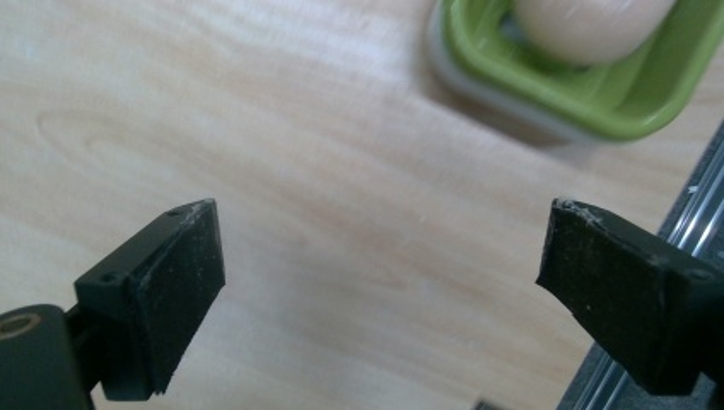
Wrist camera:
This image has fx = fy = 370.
> Distance of the spot at [567, 345] from the lens?
18.0 cm
> depth of the spot at [477, 45]
12.7 cm
> Which is closer: the spot at [540, 210], the spot at [637, 359]?
The spot at [637, 359]
